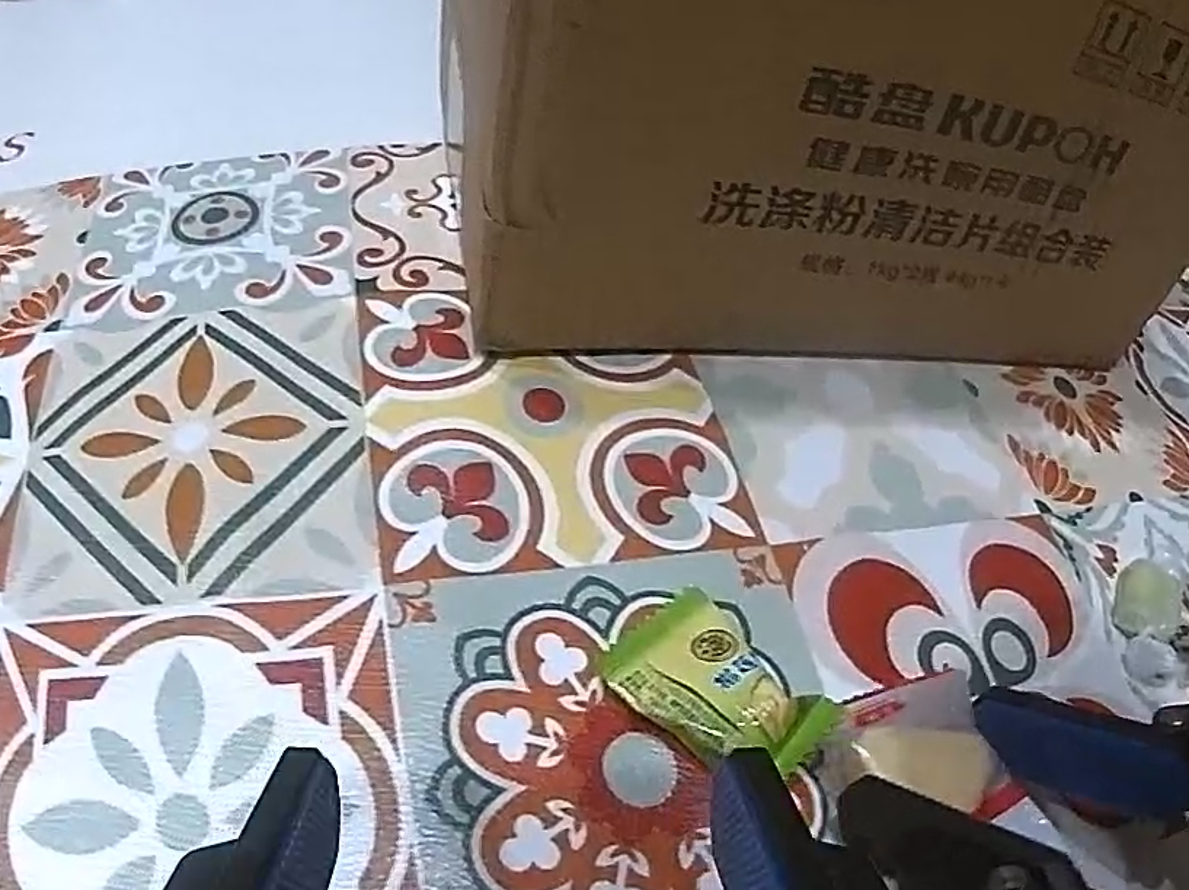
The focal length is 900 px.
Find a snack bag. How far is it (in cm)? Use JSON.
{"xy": [684, 665], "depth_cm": 17.5}
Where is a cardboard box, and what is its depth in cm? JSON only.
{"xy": [798, 67], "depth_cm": 16.8}
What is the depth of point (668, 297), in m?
0.23
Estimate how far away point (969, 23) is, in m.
0.16
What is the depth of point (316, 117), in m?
0.32
